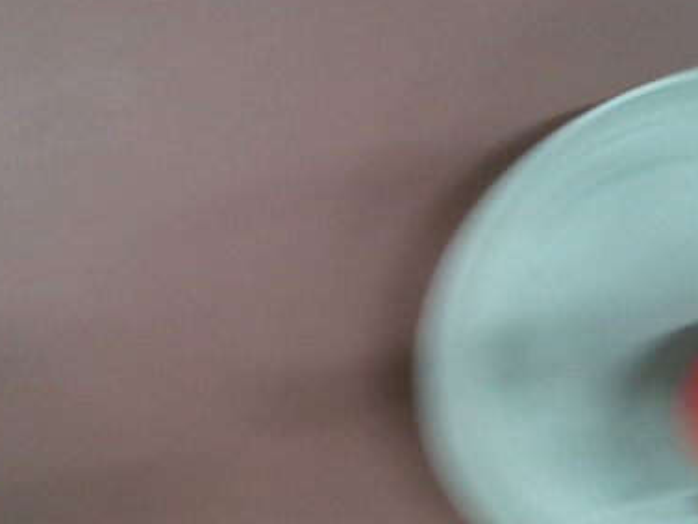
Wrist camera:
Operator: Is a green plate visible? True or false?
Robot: True.
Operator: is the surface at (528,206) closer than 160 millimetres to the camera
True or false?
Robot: False.
